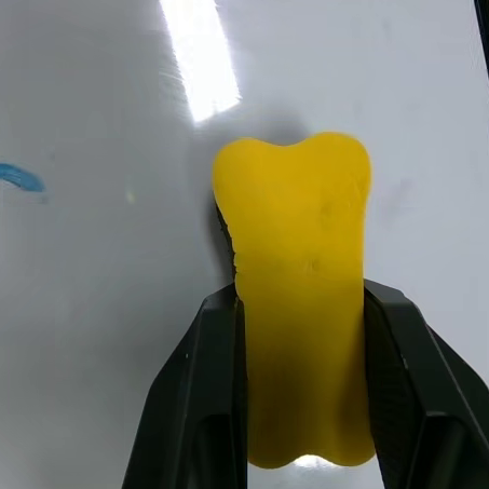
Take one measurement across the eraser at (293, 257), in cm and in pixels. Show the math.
Actual span ≈ 6.4 cm
Opposite edges: (291, 145), (299, 456)
Span in pixels = sqrt((299 - 291)^2 + (456 - 145)^2) = 311 px
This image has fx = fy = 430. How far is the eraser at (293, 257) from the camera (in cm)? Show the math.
Depth = focal length * actual span / span in pixels = 430 * 6.4 / 311 = 8.8 cm
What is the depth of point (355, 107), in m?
0.11
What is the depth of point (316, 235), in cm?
8.5
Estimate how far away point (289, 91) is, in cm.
10.6
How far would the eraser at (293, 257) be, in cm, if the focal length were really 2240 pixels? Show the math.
Depth = focal length * actual span / span in pixels = 2240 * 6.4 / 311 = 46.1 cm
